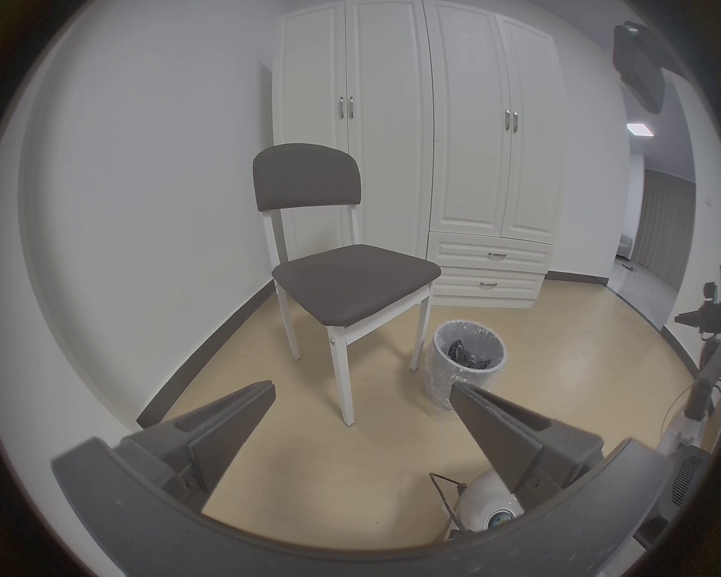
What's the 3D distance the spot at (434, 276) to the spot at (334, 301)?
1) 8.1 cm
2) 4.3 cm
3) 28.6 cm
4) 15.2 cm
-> 3
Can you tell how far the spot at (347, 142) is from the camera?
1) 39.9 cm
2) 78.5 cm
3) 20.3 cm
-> 2
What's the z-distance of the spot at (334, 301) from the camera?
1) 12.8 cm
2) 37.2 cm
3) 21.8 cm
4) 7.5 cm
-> 2
